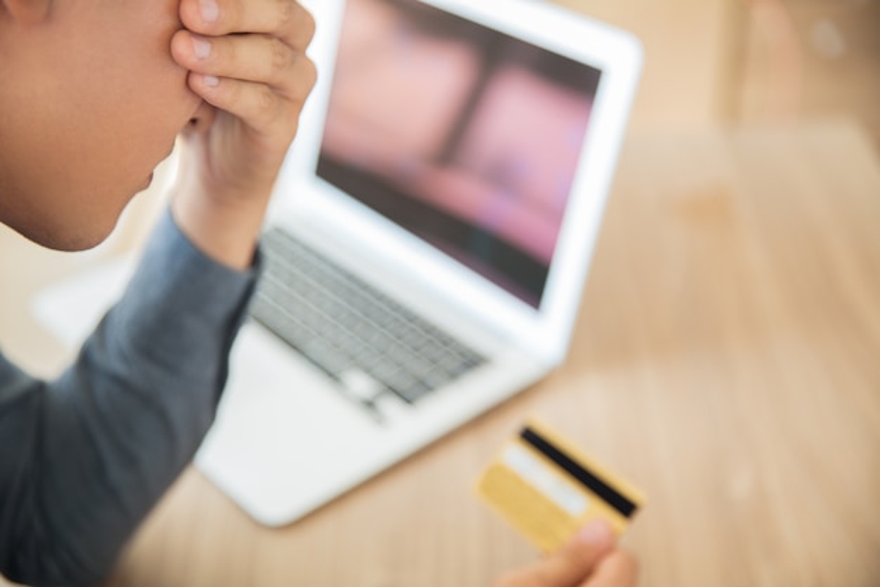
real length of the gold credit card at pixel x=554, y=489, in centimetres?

8.0 centimeters.

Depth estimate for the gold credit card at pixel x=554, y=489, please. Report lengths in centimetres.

64.7 centimeters.

